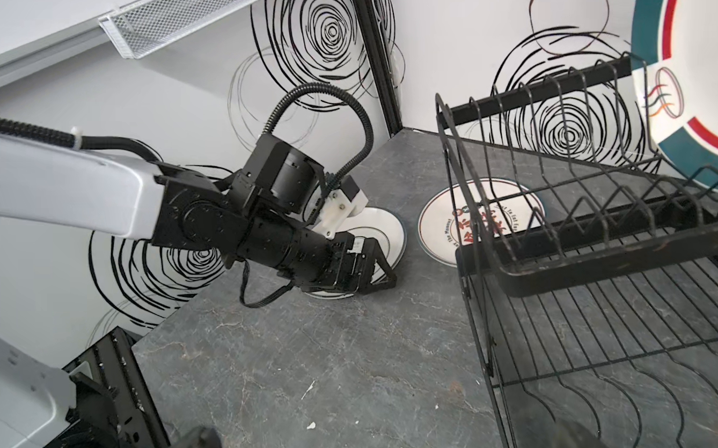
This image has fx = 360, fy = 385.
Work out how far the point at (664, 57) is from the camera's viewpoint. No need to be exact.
27 centimetres
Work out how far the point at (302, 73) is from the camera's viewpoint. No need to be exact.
77 centimetres
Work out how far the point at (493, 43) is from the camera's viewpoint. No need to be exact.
66 centimetres
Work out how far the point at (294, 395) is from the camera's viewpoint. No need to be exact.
46 centimetres
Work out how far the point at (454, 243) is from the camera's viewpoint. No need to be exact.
55 centimetres
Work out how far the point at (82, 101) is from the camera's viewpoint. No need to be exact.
57 centimetres
